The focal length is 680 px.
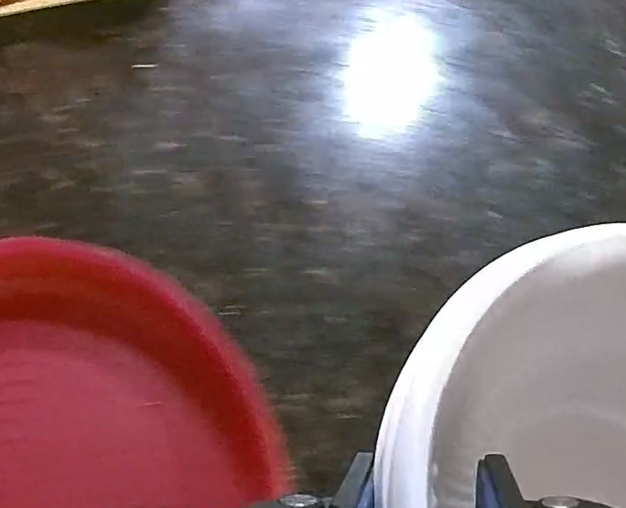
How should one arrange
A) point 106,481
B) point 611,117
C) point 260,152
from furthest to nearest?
point 611,117, point 260,152, point 106,481

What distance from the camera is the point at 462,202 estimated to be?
12.19 inches

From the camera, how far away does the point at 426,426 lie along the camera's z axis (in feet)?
0.423

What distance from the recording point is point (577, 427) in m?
0.182

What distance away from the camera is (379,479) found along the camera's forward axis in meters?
0.128

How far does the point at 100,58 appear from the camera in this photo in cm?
34.5

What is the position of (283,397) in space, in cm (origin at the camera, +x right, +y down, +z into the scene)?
(-1.2, 5.4, 25.8)

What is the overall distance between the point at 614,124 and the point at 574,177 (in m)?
0.053

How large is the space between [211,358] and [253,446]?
3.4 cm

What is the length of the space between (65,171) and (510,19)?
265 mm

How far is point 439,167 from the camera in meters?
0.320

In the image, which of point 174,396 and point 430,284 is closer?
point 174,396

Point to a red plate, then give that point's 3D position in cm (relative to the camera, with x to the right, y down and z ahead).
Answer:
(10, 421), at (-11.5, 5.9, 23.2)

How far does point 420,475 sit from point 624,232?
3.24 inches

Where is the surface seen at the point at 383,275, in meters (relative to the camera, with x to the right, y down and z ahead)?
(0.030, 0.009, 0.288)

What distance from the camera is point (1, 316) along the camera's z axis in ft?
0.812

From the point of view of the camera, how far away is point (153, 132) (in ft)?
1.051

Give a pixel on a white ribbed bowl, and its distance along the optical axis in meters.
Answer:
(623, 373), 0.178 meters

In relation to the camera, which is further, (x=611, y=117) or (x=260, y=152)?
(x=611, y=117)
